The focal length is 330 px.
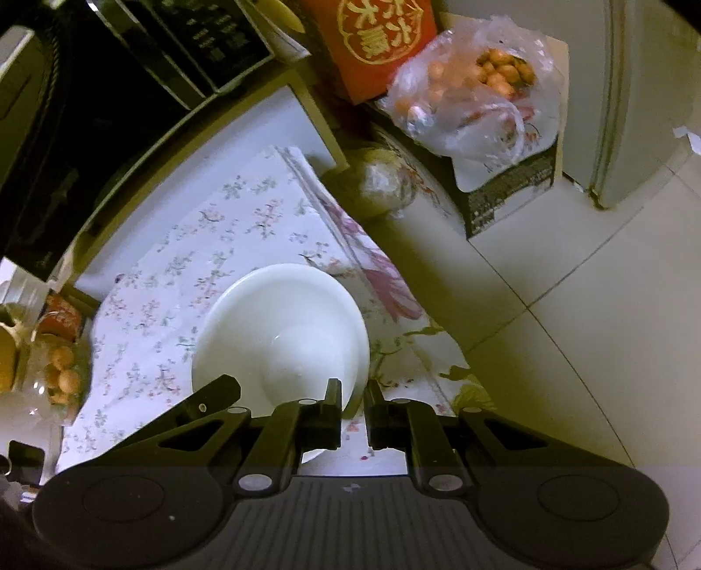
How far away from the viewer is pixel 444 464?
0.061m

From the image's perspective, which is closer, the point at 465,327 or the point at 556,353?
the point at 556,353

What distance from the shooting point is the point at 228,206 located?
0.381 meters

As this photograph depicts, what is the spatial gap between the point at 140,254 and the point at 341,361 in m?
0.433

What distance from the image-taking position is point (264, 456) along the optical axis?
0.210 ft

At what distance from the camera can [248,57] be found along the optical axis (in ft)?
0.869

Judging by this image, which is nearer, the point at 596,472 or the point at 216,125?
the point at 596,472

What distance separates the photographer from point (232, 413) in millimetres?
85

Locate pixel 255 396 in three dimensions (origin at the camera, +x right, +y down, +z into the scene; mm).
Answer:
(-57, 51, 179)

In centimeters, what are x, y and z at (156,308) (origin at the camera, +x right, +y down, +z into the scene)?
(-24.6, 0.0, 35.4)

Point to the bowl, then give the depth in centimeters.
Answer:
[280,333], 19.2 centimeters

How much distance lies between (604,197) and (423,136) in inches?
14.96

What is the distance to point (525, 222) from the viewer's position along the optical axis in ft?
1.823

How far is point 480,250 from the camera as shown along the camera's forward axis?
57.1 centimetres

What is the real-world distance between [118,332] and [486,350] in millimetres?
564

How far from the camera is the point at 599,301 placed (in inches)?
17.60

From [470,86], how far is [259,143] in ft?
0.997

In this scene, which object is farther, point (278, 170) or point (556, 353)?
point (556, 353)
